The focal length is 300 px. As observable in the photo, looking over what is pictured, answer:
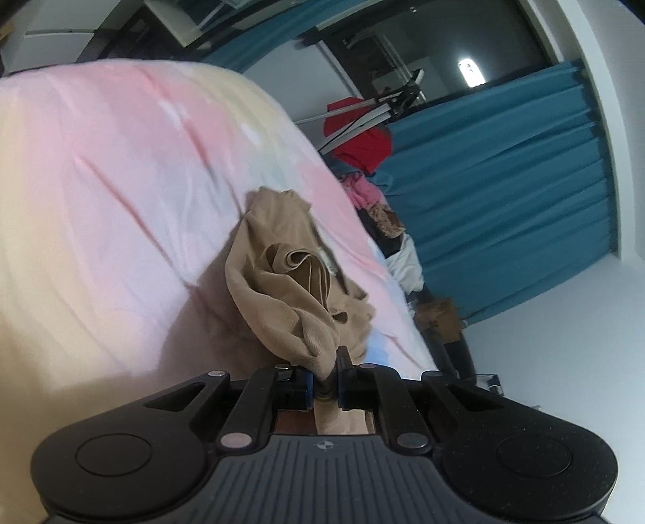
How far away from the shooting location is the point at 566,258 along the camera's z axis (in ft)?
6.128

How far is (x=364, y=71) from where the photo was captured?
1547 mm

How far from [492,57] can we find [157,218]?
2.207m

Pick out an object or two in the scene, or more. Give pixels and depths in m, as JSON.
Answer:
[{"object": "pastel bedsheet", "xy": [121, 181], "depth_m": 0.201}]

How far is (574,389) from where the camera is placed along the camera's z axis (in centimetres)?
132.8

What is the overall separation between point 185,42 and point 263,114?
3.038ft

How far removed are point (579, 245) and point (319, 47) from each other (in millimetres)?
2390

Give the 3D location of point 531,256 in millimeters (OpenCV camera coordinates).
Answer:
(1537, -191, 1896)

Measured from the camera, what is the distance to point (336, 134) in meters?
1.212

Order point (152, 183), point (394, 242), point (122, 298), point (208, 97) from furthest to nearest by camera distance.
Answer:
point (394, 242), point (208, 97), point (152, 183), point (122, 298)

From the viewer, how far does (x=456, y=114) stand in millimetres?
1482

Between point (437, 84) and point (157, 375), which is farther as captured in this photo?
point (437, 84)

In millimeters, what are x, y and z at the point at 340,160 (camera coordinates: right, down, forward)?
(70, -652, 1534)

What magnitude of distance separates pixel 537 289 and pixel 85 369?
8.642ft

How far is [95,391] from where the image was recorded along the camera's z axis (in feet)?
0.423

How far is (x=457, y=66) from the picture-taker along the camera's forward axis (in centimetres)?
144.8

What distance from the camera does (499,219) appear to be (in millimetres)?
1797

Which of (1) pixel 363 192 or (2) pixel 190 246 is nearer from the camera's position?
(2) pixel 190 246
